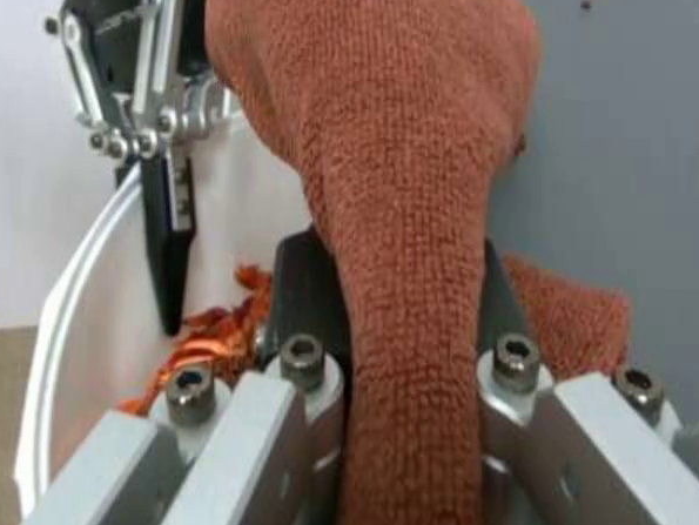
How far does the point at 119,91 lie from the point of view of this shot? Measure in inches. Tell me briefly. Answer: The point at 119,91 sits about 9.3 in away.
How far off is the point at 351,329 from whoever took this picture? Measure in inches. Tell me briefly. Answer: The camera is 4.0 in from the point at 351,329.
I need the actual distance from the point at 631,503 to the point at 119,91, not the on-screen one. Measure in inches. Tell me briefly. Answer: The distance is about 9.0 in.
